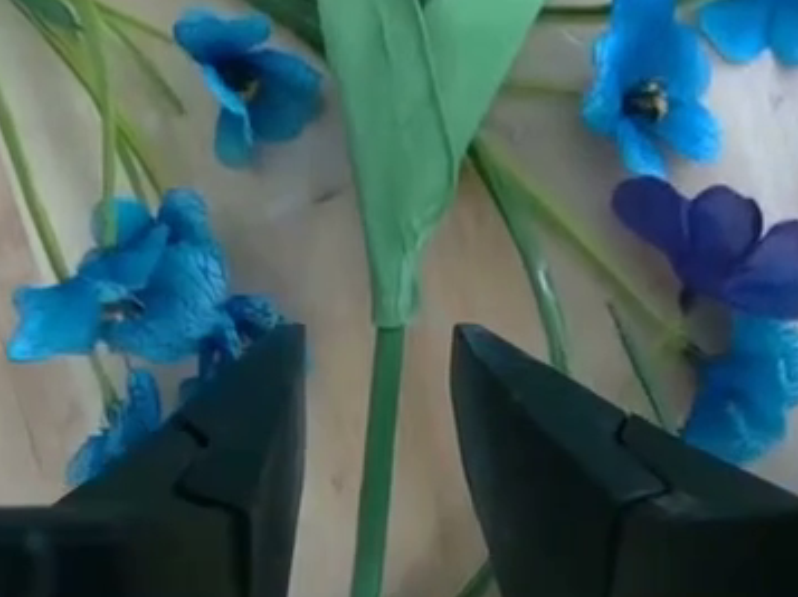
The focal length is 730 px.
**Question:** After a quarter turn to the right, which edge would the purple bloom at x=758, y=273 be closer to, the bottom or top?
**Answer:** bottom

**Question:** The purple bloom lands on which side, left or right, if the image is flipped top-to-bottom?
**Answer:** right

